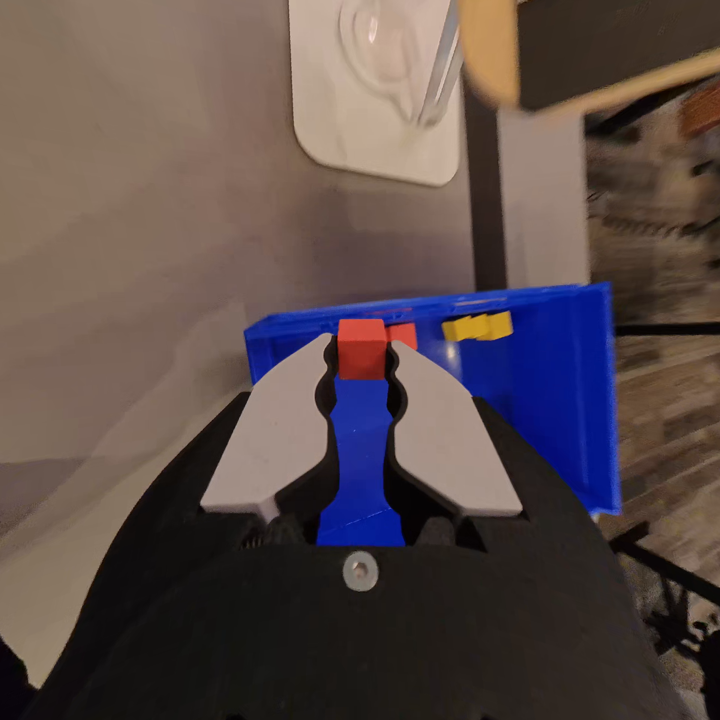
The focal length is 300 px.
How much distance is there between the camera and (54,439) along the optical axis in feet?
0.686

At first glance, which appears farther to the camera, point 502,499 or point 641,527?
point 641,527

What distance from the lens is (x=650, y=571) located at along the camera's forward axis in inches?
77.76

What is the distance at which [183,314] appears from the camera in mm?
234

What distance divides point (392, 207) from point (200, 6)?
7.97 inches

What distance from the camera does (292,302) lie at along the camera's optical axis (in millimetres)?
263

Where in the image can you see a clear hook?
(374, 89)

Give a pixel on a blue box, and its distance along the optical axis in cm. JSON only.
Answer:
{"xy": [537, 409], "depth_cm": 32.9}

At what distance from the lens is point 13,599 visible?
20.6 cm

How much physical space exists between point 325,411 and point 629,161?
2431mm

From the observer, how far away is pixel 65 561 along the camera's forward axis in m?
0.215

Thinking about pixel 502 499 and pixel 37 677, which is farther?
pixel 37 677

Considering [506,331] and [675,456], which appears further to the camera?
[675,456]

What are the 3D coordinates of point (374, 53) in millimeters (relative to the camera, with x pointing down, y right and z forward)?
(-271, 13, 267)

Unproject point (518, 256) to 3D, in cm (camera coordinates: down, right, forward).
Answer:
(-12.1, 18.6, 35.4)

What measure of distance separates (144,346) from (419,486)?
23.8cm

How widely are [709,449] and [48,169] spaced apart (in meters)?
3.423

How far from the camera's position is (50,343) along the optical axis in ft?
0.674

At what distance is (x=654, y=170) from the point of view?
1.750 metres

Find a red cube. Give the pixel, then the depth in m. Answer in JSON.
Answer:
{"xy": [360, 352], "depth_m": 0.124}
